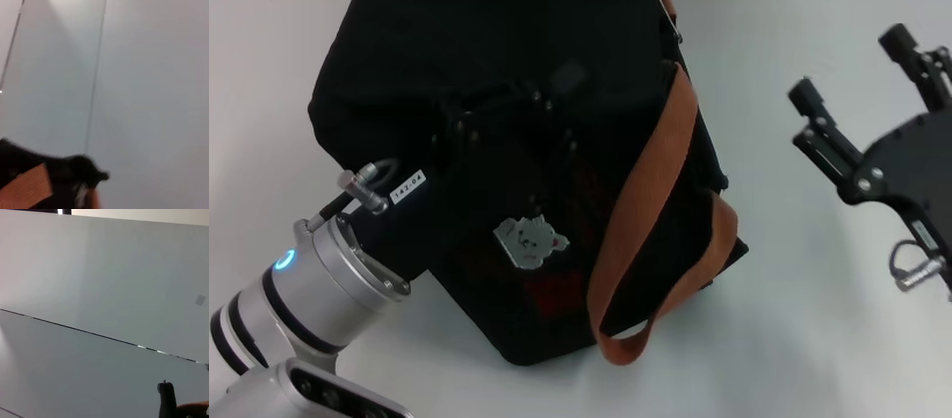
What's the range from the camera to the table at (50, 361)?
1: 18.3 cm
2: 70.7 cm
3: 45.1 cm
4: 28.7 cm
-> 2
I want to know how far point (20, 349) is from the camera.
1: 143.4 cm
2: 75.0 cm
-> 2
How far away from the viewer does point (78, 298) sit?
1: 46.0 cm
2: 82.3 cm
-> 2
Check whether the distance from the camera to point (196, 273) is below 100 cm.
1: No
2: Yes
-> 2
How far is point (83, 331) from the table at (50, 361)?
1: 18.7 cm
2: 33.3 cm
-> 1
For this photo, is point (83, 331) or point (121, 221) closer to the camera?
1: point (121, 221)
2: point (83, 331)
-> 1
